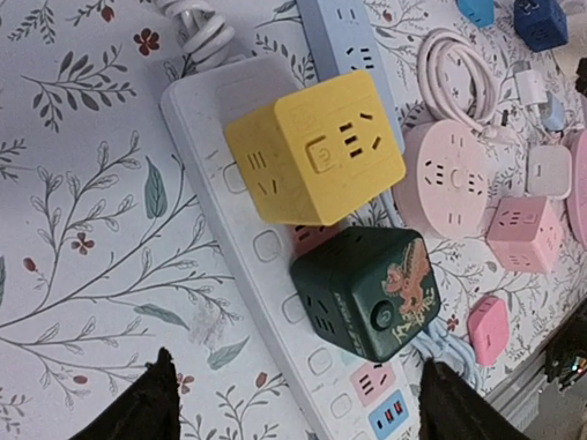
To make the white power strip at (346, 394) as far from the camera as the yellow cube adapter, which way would the white power strip need to move, toward the camera or away from the camera?
toward the camera
A helper must lay a rope straight from the camera to one object. Which requires the shortest rope, the yellow cube adapter or the white power strip?
the yellow cube adapter
